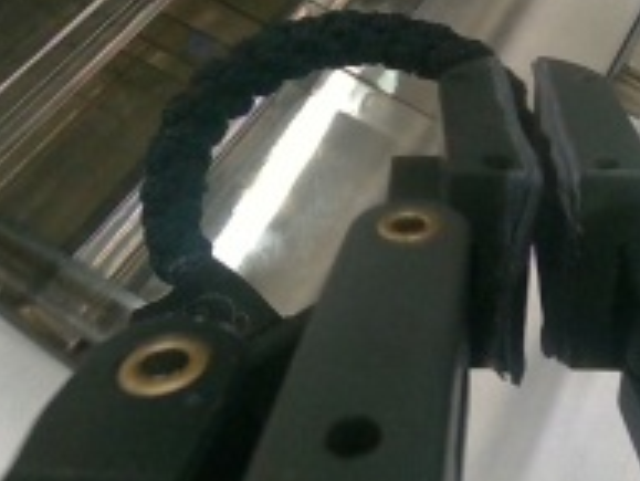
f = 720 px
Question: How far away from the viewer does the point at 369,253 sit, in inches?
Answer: roughly 3.0 in

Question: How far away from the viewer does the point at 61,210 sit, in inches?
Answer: roughly 9.2 in

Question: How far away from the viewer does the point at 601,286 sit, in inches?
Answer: roughly 3.2 in

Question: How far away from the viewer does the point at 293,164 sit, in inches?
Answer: roughly 9.5 in

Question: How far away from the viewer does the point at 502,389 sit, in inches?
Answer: roughly 8.1 in

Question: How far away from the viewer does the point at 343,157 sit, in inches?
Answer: roughly 9.5 in

